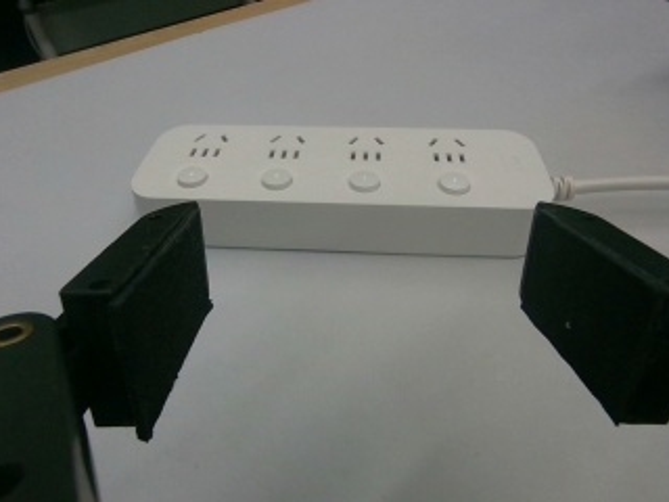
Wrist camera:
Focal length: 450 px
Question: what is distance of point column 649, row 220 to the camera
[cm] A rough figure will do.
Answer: Maybe 24 cm.

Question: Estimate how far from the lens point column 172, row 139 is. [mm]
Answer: The camera is 248 mm from point column 172, row 139.

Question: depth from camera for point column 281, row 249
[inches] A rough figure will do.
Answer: It's roughly 9 in from the lens.

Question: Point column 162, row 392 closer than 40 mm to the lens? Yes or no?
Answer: no

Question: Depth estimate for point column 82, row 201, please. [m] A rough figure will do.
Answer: Somewhere near 0.26 m.

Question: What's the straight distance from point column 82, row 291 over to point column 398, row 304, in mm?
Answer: 149 mm or so.

